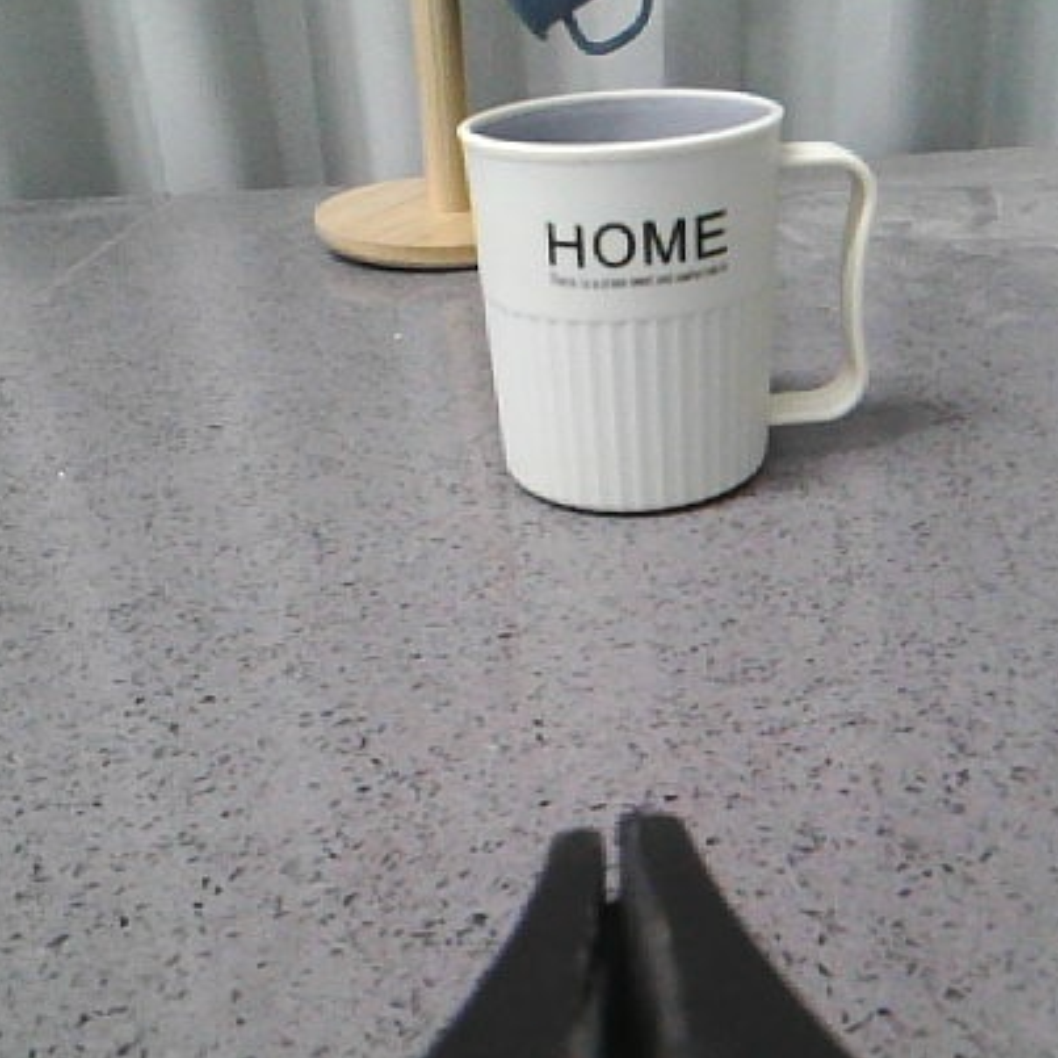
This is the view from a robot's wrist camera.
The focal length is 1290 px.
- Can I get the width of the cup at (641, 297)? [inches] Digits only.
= 4.1
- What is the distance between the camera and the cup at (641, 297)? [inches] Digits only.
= 12.5
